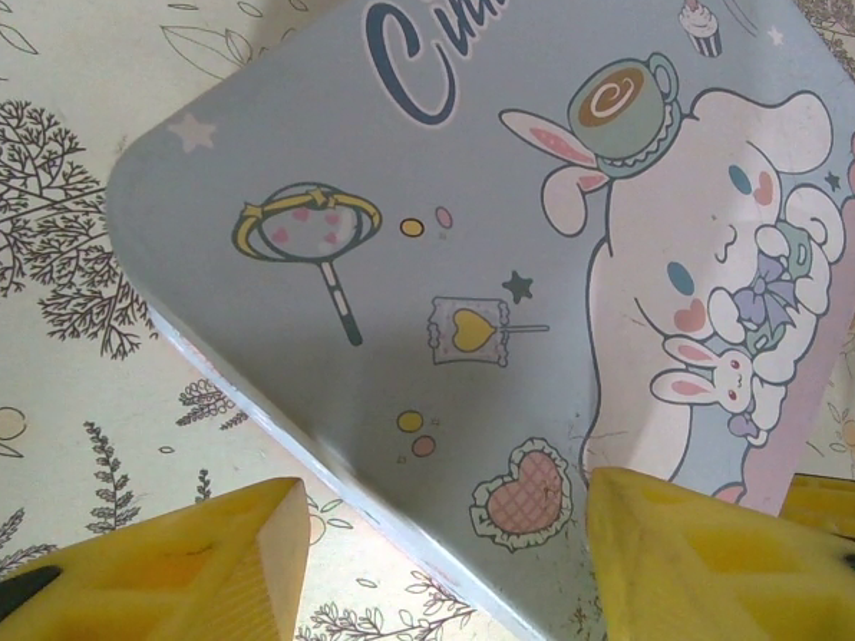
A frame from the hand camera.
[request] distance gripper fingertips→the tin @ (403, 238)? In cm, please. Digits only.
[reply] 4.6
